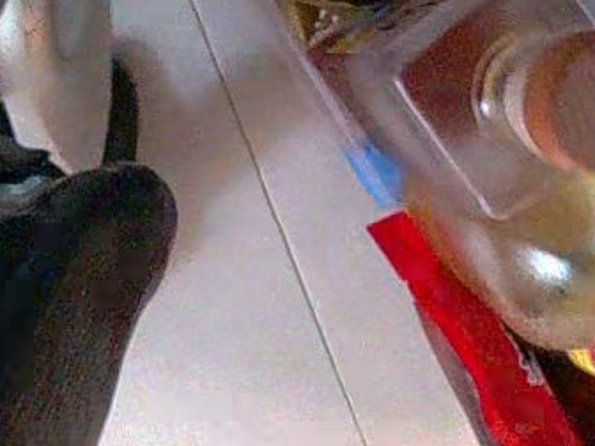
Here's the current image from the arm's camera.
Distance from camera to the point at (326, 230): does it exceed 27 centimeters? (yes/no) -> Yes
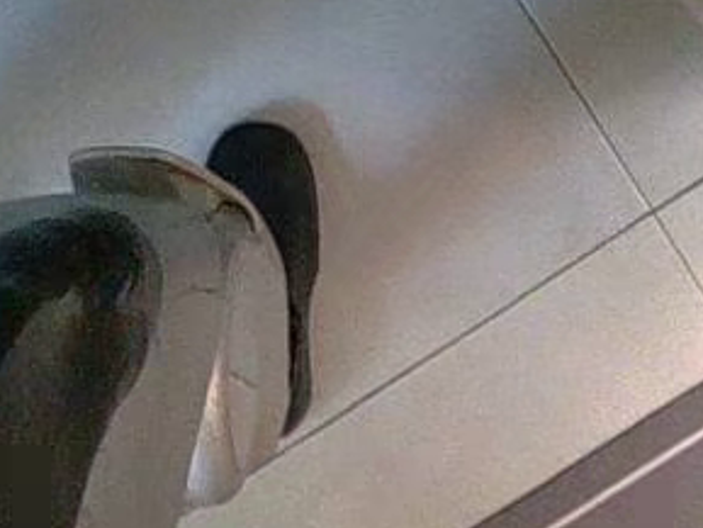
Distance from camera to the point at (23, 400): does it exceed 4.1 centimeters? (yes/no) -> Yes
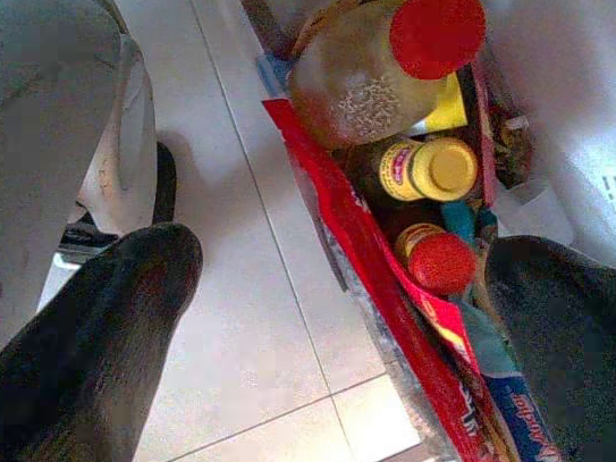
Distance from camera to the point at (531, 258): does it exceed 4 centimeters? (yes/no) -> Yes
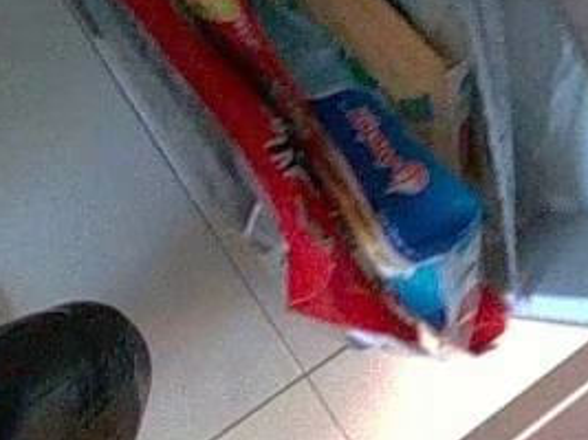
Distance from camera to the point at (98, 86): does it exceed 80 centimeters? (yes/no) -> No
